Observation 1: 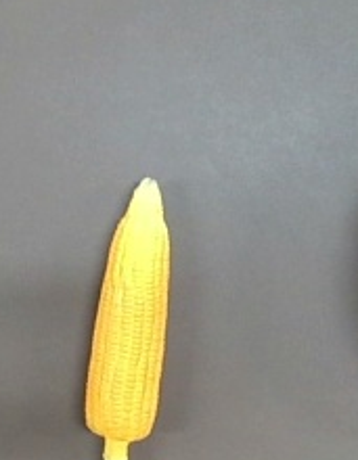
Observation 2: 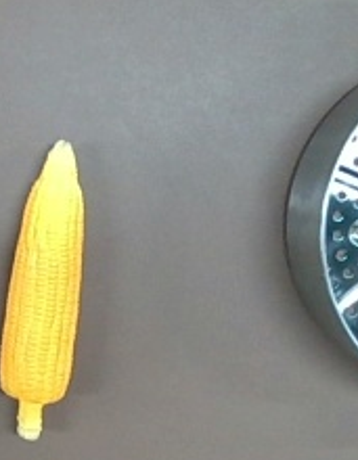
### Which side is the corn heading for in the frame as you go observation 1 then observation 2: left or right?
Left

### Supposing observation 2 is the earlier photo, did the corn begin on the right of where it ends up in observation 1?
No

